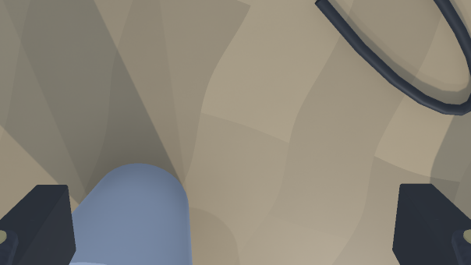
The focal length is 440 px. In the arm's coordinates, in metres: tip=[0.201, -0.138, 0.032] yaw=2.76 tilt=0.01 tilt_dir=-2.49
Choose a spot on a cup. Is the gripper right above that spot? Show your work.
Cup: at (133, 220)
Where the gripper would land: (231, 79)
Offset right in the picture ≈ -0.041 m
Offset up in the picture ≈ -0.042 m
Picture right, in the arm's axes = (cos(yaw), sin(yaw)) = (cos(2.76), sin(2.76)) = (-0.928, 0.372)
Picture up, in the arm's axes = (-sin(yaw), cos(yaw)) = (-0.372, -0.928)
Move = offset right · picture right + offset up · picture up = -0.041 · (-0.928, 0.372) + (-0.042) · (-0.372, -0.928) = (0.054, 0.024) m
New position = tip + move = (0.201, -0.138) + (0.054, 0.024) = (0.255, -0.114) m
Distance to move = √(0.054² + 0.024²) = 0.059 m
Lined up (within 0.02 m)? 0.059 ≥ 0.02, so no
